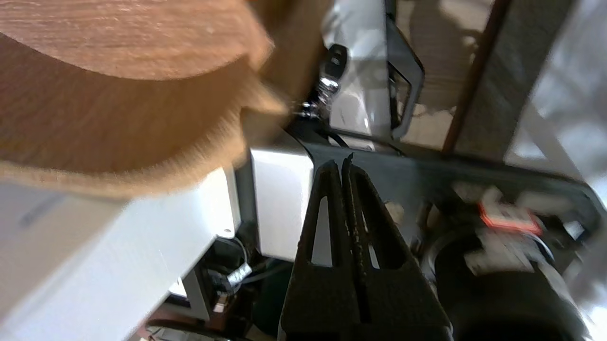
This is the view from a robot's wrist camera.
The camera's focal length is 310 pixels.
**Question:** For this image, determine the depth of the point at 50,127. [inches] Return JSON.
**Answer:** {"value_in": 8.9}

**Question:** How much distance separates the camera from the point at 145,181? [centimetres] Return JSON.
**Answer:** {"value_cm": 19.7}

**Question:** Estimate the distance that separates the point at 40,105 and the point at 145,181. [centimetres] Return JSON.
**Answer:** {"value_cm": 12.3}

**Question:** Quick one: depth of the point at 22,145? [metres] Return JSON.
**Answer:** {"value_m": 0.213}

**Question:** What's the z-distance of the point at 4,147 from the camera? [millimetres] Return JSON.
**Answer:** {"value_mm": 209}

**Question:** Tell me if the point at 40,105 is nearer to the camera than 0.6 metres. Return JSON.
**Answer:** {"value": true}

